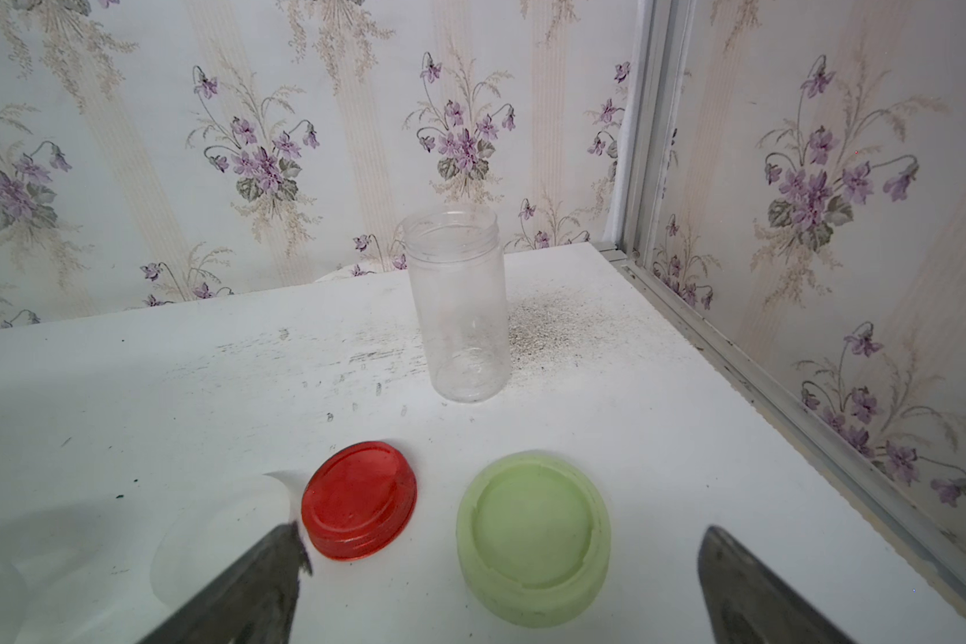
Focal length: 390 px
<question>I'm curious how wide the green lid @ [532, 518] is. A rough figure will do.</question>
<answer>0.08 meters.</answer>
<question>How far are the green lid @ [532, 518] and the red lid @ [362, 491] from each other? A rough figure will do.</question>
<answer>0.10 meters.</answer>
